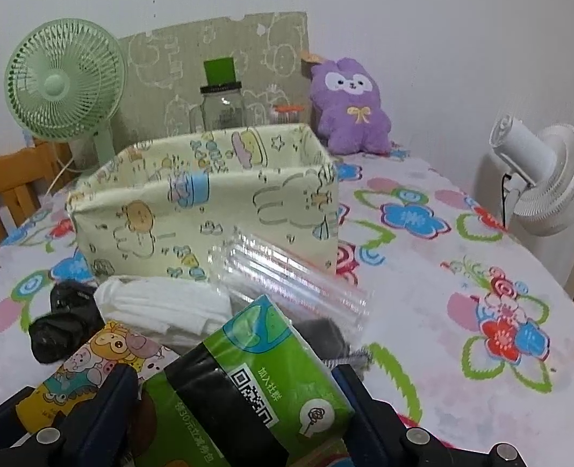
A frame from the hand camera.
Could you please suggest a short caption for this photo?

Gripper over a cluttered floral tabletop

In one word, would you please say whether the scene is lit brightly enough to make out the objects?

Yes

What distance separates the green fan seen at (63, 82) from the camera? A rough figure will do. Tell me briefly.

About 376 millimetres.

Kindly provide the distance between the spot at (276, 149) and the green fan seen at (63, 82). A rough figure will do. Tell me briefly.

That's roughly 345 millimetres.

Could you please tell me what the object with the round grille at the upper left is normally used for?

It is normally used to blow air and keep people cool.

